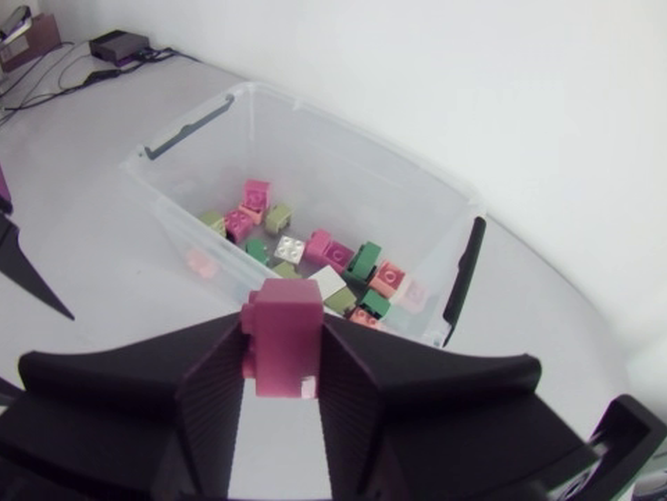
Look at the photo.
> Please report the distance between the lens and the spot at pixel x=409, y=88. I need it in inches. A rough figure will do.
It's 18 in away.
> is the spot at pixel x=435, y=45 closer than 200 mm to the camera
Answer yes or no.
No.
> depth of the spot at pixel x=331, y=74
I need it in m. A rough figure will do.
0.52 m.
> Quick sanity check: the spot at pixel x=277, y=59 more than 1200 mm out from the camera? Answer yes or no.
No.
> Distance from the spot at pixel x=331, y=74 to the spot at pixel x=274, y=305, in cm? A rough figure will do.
56 cm or so.
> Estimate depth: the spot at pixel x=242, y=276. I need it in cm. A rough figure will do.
The spot at pixel x=242, y=276 sits about 19 cm away.
